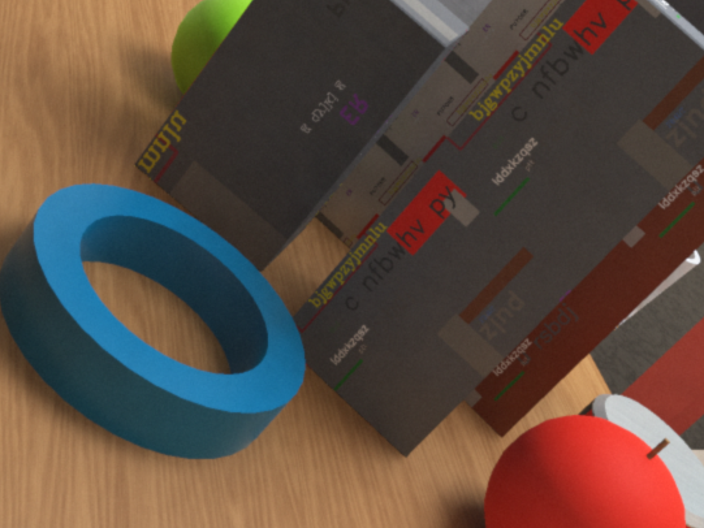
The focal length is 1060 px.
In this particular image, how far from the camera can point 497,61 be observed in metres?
0.51

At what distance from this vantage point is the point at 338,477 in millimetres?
395

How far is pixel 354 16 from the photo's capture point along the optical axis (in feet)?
1.40

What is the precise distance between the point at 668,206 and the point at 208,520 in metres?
0.24

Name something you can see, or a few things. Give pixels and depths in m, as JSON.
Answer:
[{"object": "box", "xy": [299, 91], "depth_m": 0.443}]

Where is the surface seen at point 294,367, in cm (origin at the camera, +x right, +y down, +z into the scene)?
(-2.1, 3.7, 38.5)

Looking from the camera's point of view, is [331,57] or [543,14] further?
[543,14]

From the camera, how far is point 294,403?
41.3cm

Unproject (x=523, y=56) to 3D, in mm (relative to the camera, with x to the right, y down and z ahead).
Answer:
(62, -75, 381)

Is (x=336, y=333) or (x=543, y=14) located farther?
(x=543, y=14)

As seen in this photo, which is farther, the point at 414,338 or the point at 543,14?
the point at 543,14

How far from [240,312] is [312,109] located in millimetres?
95

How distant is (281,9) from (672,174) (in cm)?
17.0

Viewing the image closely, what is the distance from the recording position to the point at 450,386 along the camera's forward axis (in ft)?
1.38

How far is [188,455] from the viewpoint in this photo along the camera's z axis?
0.35 meters

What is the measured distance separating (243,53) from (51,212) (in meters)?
0.12

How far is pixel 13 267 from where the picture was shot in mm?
347

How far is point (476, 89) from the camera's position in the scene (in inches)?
20.19
